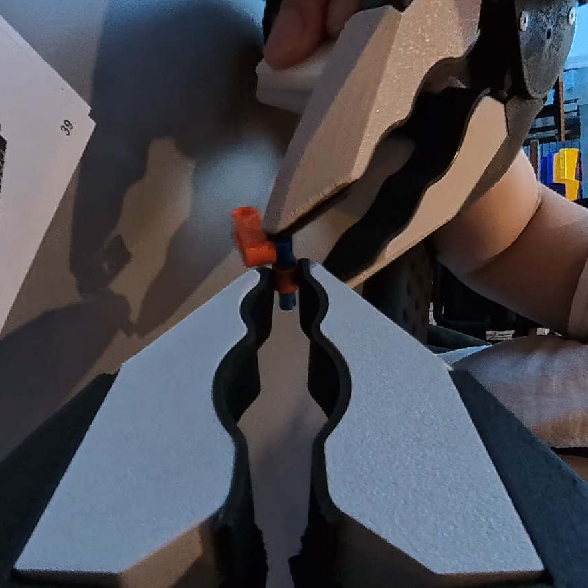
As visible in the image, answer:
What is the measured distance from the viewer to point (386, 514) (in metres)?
0.070

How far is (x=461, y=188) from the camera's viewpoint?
18.0 centimetres

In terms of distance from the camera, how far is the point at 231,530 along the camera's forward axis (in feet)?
0.231

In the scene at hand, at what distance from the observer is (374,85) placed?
0.138 m

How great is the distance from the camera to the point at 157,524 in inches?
2.69

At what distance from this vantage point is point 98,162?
0.159 meters

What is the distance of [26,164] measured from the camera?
13.7 centimetres

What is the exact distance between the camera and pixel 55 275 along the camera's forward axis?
5.62 inches

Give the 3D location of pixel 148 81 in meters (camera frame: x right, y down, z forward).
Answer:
(-0.048, -0.070, 0.180)

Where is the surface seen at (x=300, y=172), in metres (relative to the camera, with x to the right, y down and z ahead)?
(0.002, -0.030, 0.136)

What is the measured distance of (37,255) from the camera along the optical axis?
138 millimetres
